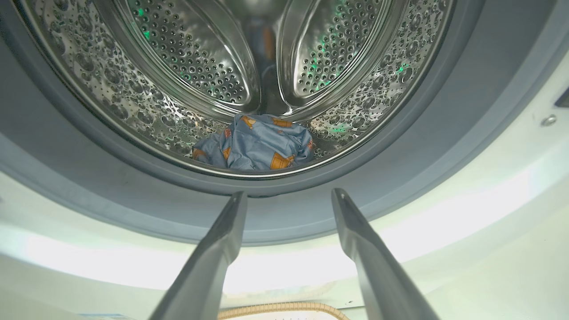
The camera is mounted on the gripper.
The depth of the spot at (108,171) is 16.4 cm.
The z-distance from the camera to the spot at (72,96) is 15.8 cm.
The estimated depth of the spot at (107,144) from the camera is 17.4 cm.
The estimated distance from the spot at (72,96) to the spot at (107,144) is 4.2 cm.
